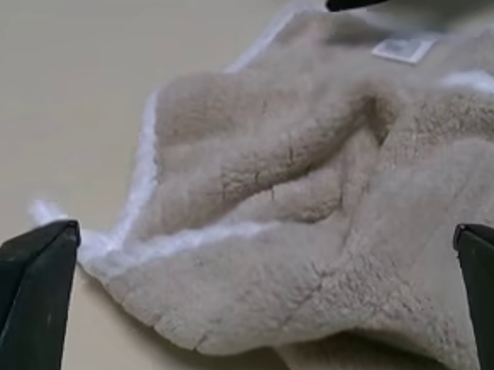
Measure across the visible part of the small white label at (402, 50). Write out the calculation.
Actual size ≈ 3.0 cm
Edge pixels: (374, 53), (430, 48)
Apparent size = √((430 - 374)² + (53 - 48)²) = 56 px
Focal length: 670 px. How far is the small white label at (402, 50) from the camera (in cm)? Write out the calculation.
Distance from the camera = focal length × actual size / apparent size = 670 × 3.0 / 56 = 35.9 cm
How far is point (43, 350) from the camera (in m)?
0.101
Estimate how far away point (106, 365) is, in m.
0.231
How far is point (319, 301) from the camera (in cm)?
18.6
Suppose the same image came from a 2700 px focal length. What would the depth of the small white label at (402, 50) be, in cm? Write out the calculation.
Distance from the camera = focal length × actual size / apparent size = 2700 × 3.0 / 56 = 144.6 cm
